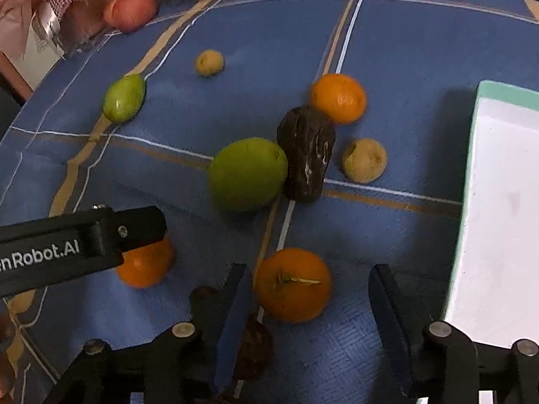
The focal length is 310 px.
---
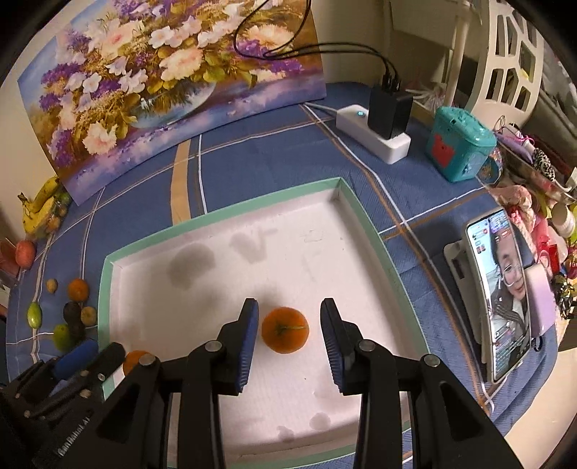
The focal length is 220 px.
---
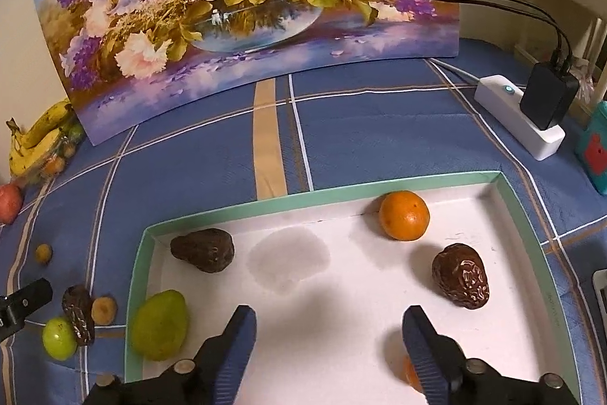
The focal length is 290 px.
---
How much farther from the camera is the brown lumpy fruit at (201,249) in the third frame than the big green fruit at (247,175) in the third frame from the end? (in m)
0.029

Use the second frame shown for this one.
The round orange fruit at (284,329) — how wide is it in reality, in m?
0.035

